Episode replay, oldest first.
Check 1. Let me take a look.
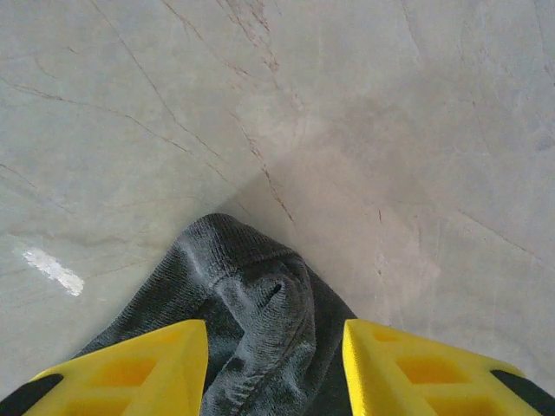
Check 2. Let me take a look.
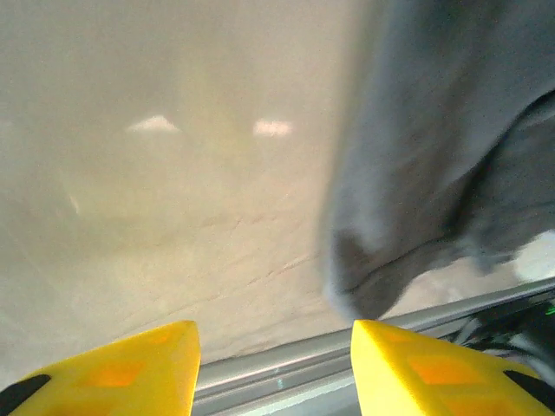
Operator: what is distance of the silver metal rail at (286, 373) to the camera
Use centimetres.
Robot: 21.9 cm
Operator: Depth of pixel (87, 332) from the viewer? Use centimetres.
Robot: 12.0 cm
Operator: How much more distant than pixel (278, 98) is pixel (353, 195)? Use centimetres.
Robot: 3.6 cm
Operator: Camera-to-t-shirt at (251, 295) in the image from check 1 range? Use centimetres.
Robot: 11.6 cm
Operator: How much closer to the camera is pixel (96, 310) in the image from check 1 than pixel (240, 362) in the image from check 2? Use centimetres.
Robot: 5.2 cm
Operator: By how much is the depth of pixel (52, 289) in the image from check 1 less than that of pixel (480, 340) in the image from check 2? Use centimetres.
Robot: 21.5 cm
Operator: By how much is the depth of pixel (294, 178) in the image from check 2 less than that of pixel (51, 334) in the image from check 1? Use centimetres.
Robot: 2.4 cm
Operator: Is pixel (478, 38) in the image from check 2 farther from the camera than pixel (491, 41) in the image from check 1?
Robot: No
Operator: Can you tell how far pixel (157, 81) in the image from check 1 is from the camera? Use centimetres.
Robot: 11.8 cm
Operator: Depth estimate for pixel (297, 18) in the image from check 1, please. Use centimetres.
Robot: 12.2 cm
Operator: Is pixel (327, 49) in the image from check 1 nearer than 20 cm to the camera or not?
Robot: Yes
